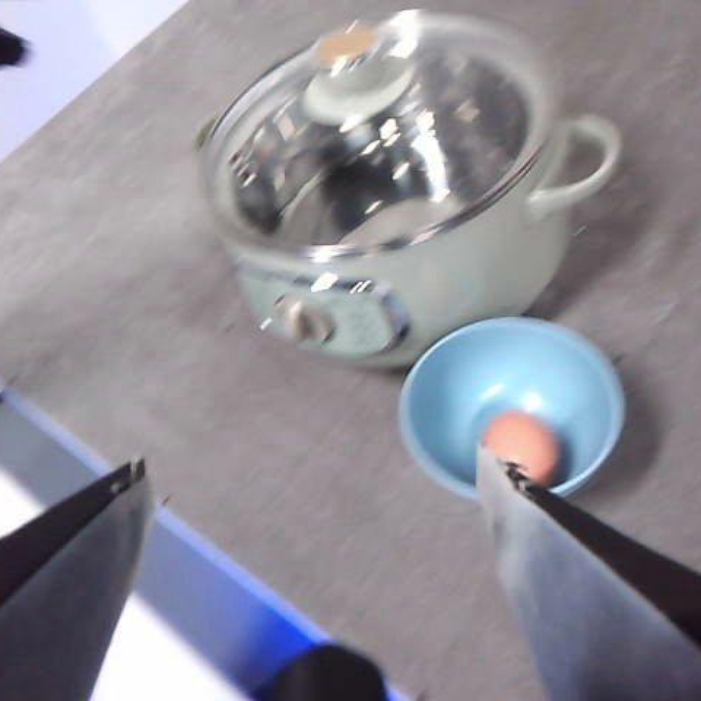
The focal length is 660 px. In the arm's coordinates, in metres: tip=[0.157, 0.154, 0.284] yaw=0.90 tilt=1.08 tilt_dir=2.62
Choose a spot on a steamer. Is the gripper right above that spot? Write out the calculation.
Steamer: at (403, 192)
Going straight down, the gripper lands: below the picture
Gap right in the picture ≈ 0.012 m
Gap up in the picture ≈ 0.374 m
Picture right, in the arm's axes = (cos(yaw), sin(yaw)) = (cos(0.90), sin(0.90)) = (0.622, 0.783)
Picture up, in the arm's axes = (-sin(yaw), cos(yaw)) = (-0.783, 0.622)
Move = gap right × picture right + gap up × picture up = 0.012 × (0.622, 0.783) + 0.374 × (-0.783, 0.622) = (-0.285, 0.242) m
Goal = tip + move = (0.157, 0.154) + (-0.285, 0.242) = (-0.128, 0.396) m
Length of the move = √((-0.285)² + 0.242²) = 0.374 m
Lined up (within 0.02 m)? 0.374 ≥ 0.02, so no
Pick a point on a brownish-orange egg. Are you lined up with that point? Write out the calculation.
Brownish-orange egg: at (523, 446)
Going straight down, the gripper lands: below the picture
Gap right in the picture ≈ 0.061 m
Gap up in the picture ≈ 0.133 m
Picture right, in the arm's axes = (cos(yaw), sin(yaw)) = (cos(0.90), sin(0.90)) = (0.622, 0.783)
Picture up, in the arm's axes = (-sin(yaw), cos(yaw)) = (-0.783, 0.622)
Move = gap right × picture right + gap up × picture up = 0.061 × (0.622, 0.783) + 0.133 × (-0.783, 0.622) = (-0.066, 0.130) m
Goal = tip + move = (0.157, 0.154) + (-0.066, 0.130) = (0.091, 0.284) m
Length of the move = √((-0.066)² + 0.130²) = 0.146 m
Lined up (within 0.02 m)? 0.146 ≥ 0.02, so no
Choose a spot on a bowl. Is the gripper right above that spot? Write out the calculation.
Bowl: at (511, 400)
Going straight down, the gripper lands: below the picture
Gap right in the picture ≈ 0.062 m
Gap up in the picture ≈ 0.179 m
Picture right, in the arm's axes = (cos(yaw), sin(yaw)) = (cos(0.90), sin(0.90)) = (0.622, 0.783)
Picture up, in the arm's axes = (-sin(yaw), cos(yaw)) = (-0.783, 0.622)
Move = gap right × picture right + gap up × picture up = 0.062 × (0.622, 0.783) + 0.179 × (-0.783, 0.622) = (-0.102, 0.160) m
Goal = tip + move = (0.157, 0.154) + (-0.102, 0.160) = (0.055, 0.314) m
Length of the move = √((-0.102)² + 0.160²) = 0.190 m
Lined up (within 0.02 m)? 0.190 ≥ 0.02, so no
